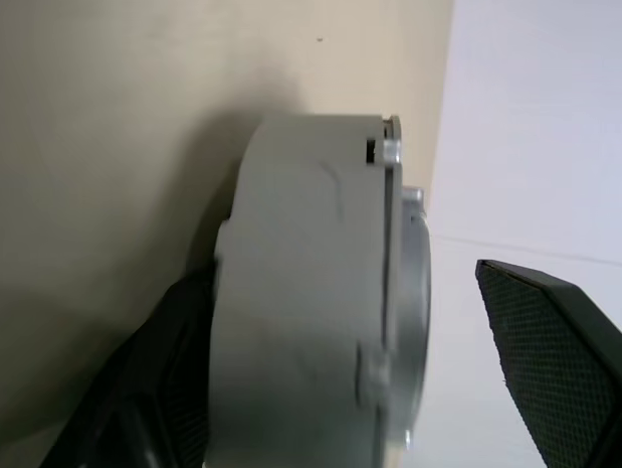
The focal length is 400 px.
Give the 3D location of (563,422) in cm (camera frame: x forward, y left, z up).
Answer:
(6.6, -4.3, -3.2)

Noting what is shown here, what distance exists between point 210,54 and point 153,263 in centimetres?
4.7

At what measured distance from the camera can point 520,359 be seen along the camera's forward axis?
7.9 cm

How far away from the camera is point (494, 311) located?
9.1 centimetres

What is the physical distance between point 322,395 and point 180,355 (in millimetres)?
24

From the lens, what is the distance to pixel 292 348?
0.065m

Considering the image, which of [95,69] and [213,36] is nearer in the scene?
[95,69]

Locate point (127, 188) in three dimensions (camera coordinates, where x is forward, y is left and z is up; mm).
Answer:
(72, 33, 8)

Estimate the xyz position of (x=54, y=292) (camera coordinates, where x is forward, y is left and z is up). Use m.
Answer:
(0.064, 0.041, -0.009)

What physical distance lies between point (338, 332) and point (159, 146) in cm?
4.9

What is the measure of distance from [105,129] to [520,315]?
0.277ft

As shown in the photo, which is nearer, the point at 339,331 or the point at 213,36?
the point at 339,331

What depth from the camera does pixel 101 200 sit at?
0.068 meters

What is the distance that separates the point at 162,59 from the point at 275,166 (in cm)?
2.9

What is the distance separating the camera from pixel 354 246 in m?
0.069

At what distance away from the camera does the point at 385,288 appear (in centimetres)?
6.7

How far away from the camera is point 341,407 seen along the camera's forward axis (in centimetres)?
6.5

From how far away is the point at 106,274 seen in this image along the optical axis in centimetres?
7.1

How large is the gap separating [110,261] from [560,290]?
0.267 feet

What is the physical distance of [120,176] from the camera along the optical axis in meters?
0.071
